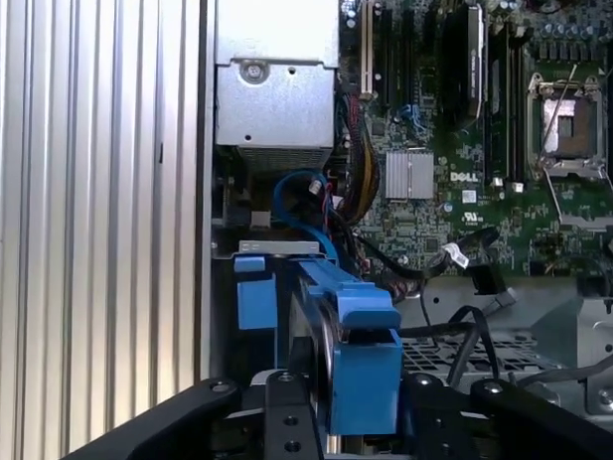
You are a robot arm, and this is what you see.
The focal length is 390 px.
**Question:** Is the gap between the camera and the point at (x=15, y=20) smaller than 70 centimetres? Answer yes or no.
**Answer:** yes

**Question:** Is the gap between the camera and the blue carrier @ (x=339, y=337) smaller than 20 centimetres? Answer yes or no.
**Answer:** yes

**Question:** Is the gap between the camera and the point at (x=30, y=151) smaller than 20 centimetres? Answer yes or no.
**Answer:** no

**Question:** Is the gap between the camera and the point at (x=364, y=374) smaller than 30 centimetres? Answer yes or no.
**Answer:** yes

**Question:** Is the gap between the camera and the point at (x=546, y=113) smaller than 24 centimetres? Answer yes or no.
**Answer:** no

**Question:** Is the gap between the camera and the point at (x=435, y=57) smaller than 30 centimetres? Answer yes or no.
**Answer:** no

